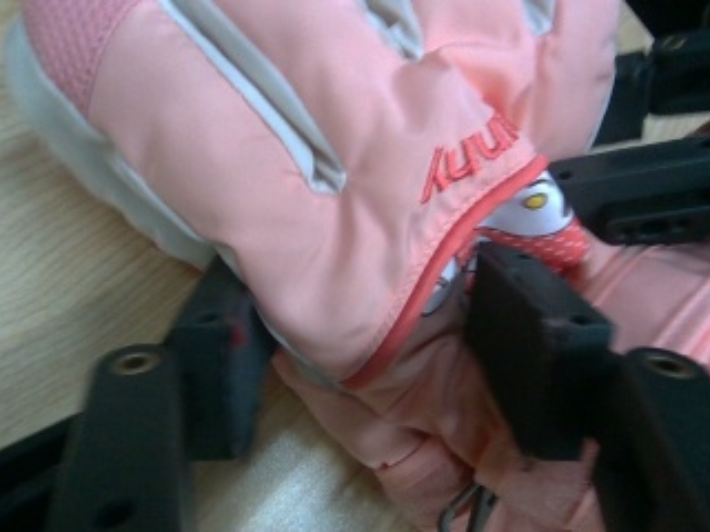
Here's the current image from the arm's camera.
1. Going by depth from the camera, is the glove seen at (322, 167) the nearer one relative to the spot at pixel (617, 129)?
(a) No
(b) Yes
b
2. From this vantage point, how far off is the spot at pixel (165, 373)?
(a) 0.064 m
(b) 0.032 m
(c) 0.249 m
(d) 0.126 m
a
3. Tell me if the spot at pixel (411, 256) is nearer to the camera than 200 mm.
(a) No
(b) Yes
b
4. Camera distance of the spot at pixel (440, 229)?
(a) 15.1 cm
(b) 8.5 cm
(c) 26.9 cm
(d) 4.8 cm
b
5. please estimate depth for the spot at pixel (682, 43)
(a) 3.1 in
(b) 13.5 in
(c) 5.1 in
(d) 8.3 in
c
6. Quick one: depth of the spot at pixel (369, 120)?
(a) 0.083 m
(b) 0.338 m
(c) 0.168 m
a
